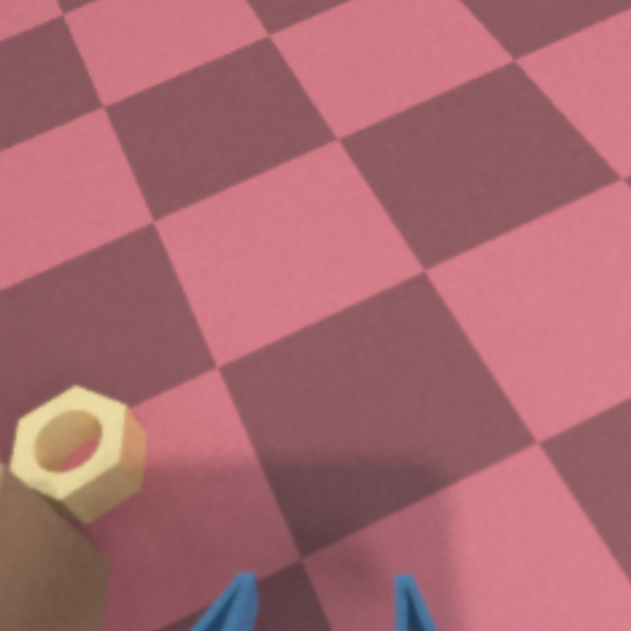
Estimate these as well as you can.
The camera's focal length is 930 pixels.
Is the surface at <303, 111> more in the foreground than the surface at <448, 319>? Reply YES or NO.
NO
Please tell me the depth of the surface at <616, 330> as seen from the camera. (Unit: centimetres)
15.9 cm
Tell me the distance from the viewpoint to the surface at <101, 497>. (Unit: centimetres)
15.6 cm
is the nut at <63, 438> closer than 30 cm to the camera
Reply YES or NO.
YES
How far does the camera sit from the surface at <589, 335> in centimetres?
15.9 cm
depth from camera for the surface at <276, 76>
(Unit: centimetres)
22.1 cm
